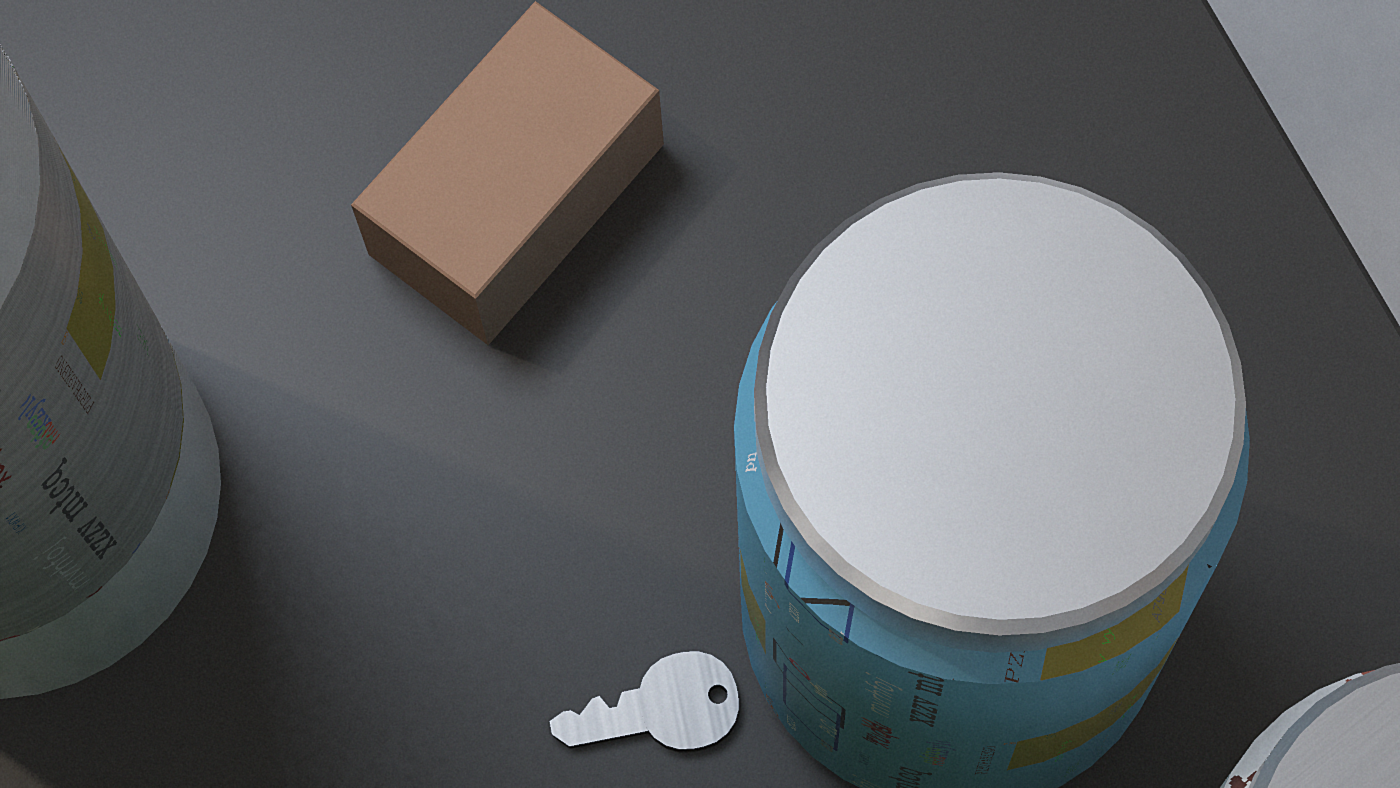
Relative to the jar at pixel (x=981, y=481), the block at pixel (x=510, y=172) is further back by 13.3 centimeters.
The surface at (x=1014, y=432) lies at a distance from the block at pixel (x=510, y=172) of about 16.6 centimeters.
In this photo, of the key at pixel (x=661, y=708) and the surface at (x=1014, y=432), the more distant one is the key at pixel (x=661, y=708).
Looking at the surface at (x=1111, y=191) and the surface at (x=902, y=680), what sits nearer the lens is the surface at (x=902, y=680).
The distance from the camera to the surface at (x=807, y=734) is 55.0 centimeters.
